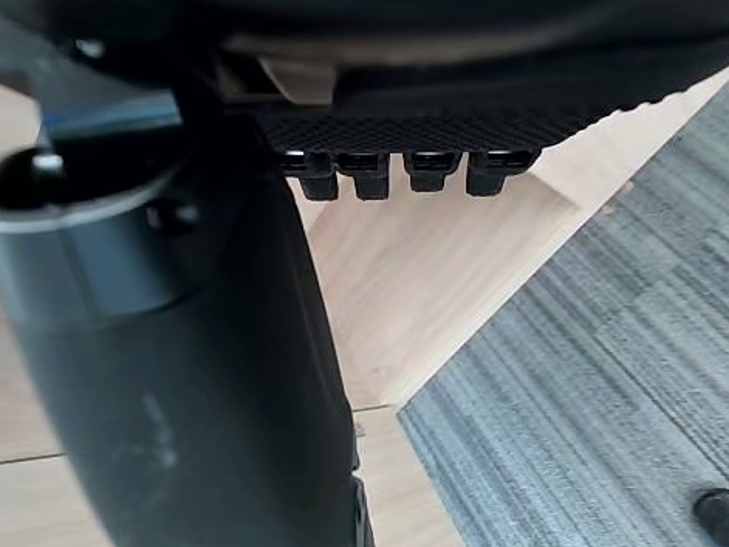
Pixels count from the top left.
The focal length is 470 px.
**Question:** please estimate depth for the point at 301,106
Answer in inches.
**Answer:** 2.6 in.

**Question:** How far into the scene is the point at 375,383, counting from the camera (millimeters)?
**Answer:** 738 mm.

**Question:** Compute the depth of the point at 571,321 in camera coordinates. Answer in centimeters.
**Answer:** 60.3 cm.

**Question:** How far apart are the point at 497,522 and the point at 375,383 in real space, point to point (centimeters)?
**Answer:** 26.9 cm.

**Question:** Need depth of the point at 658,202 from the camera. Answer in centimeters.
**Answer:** 55.1 cm.

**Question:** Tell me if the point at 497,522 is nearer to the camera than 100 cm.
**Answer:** Yes.

